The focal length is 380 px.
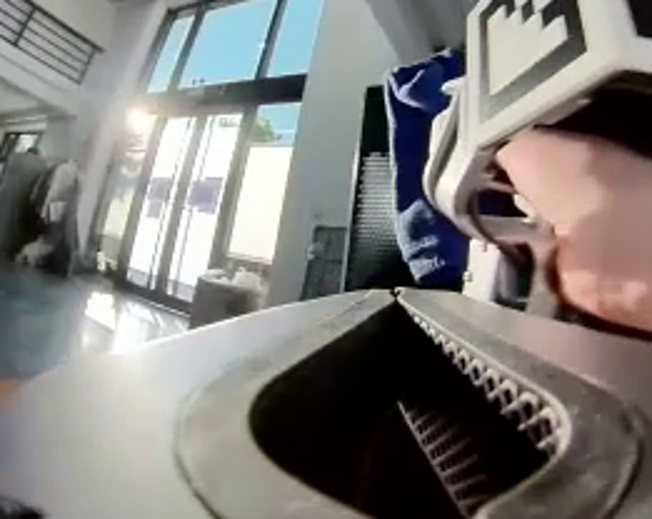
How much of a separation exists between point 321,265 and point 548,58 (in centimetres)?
320.3

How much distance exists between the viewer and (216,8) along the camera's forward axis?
501.0cm

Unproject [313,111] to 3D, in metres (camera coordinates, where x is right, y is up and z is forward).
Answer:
(-0.150, 1.384, 3.420)

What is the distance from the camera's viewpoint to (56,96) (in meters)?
5.226

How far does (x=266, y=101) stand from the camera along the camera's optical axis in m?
4.147

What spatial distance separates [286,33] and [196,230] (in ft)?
8.818

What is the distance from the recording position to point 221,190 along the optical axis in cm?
437.0

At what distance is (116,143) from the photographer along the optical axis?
18.006 feet

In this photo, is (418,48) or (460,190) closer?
(460,190)

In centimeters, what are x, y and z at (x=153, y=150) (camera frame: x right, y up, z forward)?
(-245.2, 136.9, 507.0)

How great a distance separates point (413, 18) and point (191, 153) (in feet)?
11.335

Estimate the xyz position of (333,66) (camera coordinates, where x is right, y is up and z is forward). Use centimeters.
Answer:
(2.8, 185.8, 335.9)

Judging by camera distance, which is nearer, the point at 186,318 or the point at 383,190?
the point at 383,190

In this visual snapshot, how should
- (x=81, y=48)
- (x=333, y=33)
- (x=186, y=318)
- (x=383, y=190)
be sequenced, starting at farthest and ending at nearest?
(x=81, y=48)
(x=186, y=318)
(x=333, y=33)
(x=383, y=190)

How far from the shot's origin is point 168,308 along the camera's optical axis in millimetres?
4515

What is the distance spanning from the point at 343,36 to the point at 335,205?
69.16 inches

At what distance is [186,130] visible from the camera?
15.839 feet

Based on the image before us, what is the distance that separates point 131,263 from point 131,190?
101.4 cm

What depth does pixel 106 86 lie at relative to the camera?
548.7cm

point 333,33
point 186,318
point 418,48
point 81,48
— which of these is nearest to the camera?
point 418,48

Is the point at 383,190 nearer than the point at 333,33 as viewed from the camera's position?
Yes

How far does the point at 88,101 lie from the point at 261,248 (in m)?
4.417

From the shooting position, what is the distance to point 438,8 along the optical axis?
2195 mm
